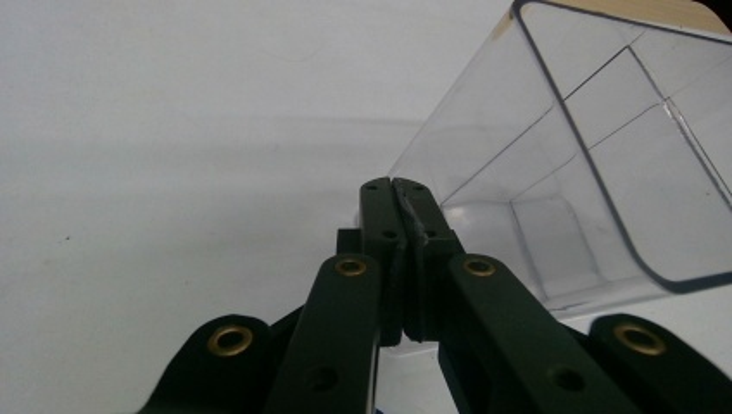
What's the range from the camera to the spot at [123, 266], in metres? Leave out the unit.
0.124
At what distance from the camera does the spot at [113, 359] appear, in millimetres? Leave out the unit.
113
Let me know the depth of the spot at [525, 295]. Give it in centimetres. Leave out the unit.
6.7
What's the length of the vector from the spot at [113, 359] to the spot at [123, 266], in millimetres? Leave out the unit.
29
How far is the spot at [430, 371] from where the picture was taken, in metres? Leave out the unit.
0.143
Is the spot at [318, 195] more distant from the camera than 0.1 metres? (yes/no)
Yes
